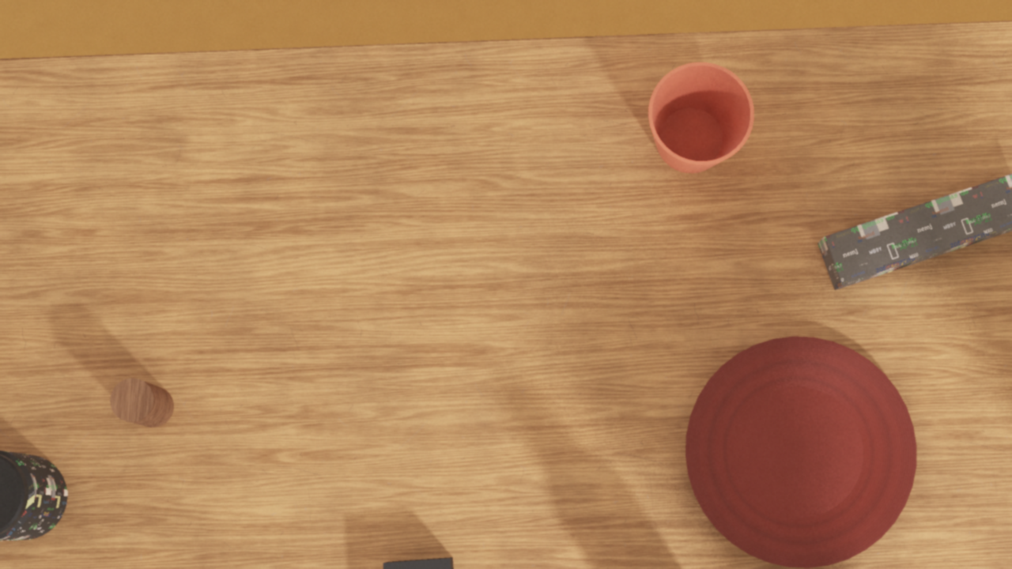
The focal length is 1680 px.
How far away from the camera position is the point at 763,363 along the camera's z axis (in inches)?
57.99

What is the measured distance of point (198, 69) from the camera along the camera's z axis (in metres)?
1.533

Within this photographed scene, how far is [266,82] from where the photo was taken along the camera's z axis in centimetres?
153.0

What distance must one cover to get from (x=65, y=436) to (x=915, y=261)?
0.766m

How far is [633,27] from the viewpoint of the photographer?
2.266 metres

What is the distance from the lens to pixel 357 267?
1.505 meters

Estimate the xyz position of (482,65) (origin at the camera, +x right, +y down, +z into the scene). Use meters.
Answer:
(-0.021, -0.199, 1.529)

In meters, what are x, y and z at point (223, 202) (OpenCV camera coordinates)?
(-0.255, -0.074, 1.515)

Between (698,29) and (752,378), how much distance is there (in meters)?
0.898

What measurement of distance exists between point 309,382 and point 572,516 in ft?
0.856

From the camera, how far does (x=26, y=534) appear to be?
1.415 metres

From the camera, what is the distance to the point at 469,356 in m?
1.492

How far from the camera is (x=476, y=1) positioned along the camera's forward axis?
7.460 feet

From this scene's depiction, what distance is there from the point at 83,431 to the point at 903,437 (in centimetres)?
72.0

